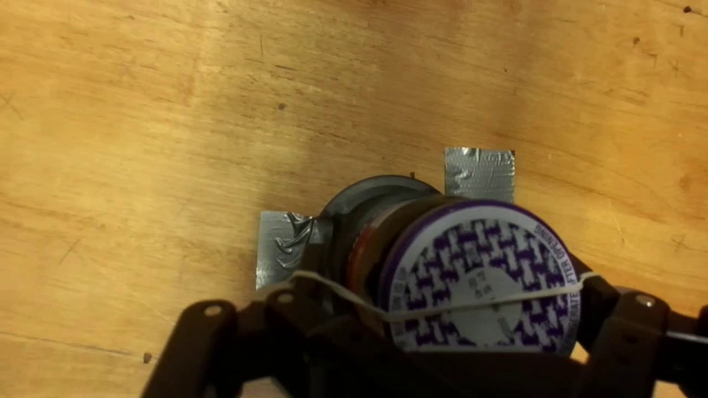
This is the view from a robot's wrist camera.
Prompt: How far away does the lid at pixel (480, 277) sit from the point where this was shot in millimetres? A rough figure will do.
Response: 120mm

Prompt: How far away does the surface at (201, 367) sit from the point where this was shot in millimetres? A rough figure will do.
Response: 87mm

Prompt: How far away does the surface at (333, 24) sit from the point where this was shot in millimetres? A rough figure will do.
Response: 250mm

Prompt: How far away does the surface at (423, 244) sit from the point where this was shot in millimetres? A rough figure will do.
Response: 119mm

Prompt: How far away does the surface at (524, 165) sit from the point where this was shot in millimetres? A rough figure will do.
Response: 268mm

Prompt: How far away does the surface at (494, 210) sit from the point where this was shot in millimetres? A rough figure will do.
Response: 122mm

